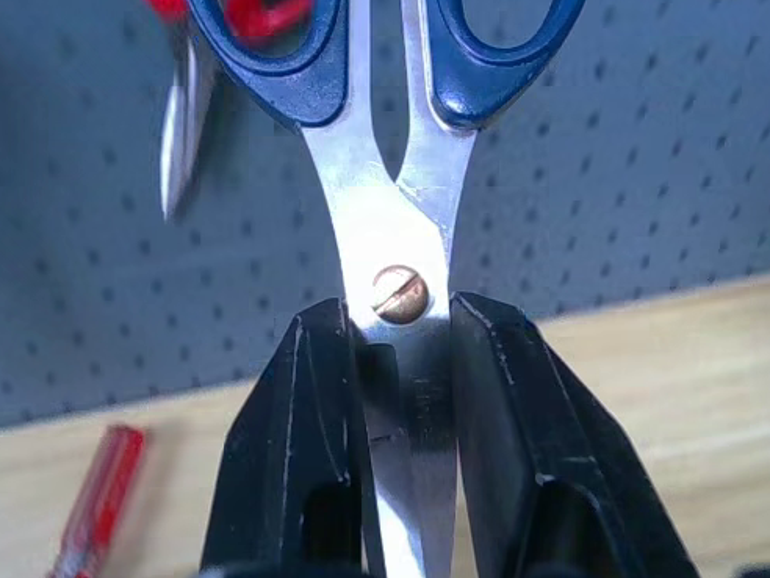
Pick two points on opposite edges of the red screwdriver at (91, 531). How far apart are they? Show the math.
Physical span ≈ 2.2 cm
Edge pixels: (68, 522), (113, 540)
Span in pixels = √((113 - 68)² + (540 - 522)²) = 48 px
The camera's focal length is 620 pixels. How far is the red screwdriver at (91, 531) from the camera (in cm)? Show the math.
Distance = focal length · physical span / span in pixels = 620 · 2.2 / 48 = 28.4 cm
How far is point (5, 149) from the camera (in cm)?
25.2
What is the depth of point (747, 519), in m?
0.27
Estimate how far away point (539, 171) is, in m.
0.30
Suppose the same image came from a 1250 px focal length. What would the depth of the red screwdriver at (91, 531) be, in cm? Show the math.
Distance = focal length · physical span / span in pixels = 1250 · 2.2 / 48 = 57.3 cm
